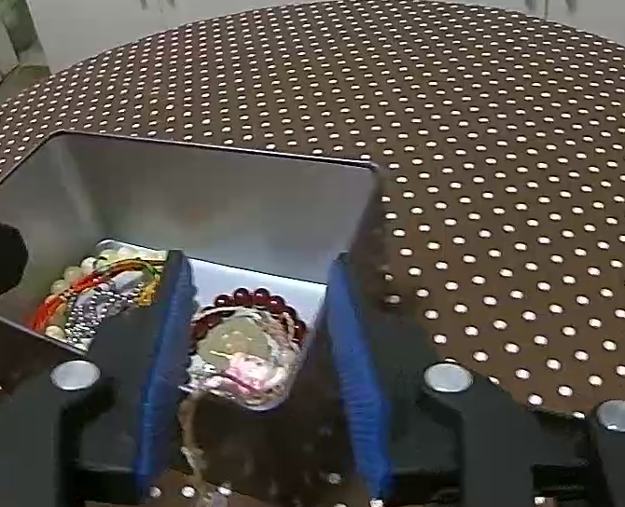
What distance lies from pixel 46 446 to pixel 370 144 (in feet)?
0.844

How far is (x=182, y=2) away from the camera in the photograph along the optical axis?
1030 mm

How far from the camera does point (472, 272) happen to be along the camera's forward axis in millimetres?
229

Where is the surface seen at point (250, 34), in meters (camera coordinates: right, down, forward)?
(-0.047, -0.167, 0.417)

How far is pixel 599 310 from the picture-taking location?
0.673ft

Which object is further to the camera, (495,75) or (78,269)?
(495,75)

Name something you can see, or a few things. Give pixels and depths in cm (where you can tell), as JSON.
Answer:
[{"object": "thin cord", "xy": [198, 465]}, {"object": "round dotted table", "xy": [539, 172], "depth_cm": 26.5}, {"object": "open metal tin", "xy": [203, 191], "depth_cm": 21.4}]

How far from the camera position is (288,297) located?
0.754 feet

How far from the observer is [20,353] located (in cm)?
16.1

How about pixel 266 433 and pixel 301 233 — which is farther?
pixel 301 233

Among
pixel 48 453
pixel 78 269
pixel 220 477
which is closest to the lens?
pixel 48 453

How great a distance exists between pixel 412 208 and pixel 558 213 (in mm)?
68

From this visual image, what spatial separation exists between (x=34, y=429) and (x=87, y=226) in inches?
7.84

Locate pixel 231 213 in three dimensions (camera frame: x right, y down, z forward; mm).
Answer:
(-31, -15, 218)

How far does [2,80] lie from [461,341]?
239.4 centimetres

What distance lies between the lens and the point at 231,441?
0.140 metres

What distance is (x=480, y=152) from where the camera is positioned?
0.282 m

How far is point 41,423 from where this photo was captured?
6.9 cm
